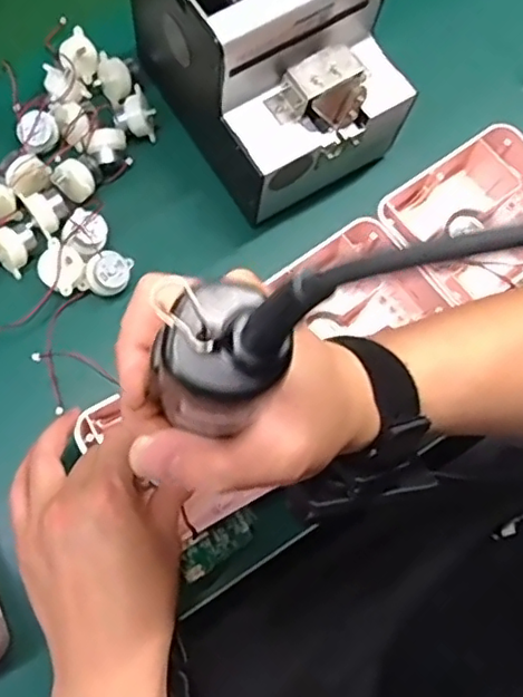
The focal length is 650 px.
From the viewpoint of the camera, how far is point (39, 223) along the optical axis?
1.501 ft

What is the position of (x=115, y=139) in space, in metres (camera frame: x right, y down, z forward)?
(-0.114, -0.161, 0.476)

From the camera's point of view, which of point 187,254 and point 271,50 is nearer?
point 271,50

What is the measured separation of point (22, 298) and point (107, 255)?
0.240 ft

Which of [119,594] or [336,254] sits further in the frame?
[336,254]

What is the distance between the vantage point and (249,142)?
1.394 feet

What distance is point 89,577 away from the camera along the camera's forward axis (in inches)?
12.61

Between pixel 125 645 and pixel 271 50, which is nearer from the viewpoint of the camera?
pixel 125 645

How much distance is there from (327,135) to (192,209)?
12.1cm

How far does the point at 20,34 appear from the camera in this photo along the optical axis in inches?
25.28

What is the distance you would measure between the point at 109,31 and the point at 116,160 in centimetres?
23.9

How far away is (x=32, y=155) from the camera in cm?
46.5

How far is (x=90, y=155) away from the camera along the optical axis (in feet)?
1.555

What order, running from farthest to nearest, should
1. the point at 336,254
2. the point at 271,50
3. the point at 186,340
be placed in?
the point at 336,254 → the point at 271,50 → the point at 186,340

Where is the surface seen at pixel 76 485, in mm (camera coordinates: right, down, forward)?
(-103, 73, 349)

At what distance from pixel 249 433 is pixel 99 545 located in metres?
0.140

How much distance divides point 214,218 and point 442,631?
0.321 meters

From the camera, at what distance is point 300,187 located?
46.8cm

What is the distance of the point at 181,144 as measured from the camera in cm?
50.6

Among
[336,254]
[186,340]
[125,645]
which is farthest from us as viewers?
[336,254]

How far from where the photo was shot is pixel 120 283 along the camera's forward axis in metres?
0.452

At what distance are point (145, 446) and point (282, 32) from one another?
0.287m

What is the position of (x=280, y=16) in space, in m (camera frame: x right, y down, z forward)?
(0.009, -0.202, 0.383)
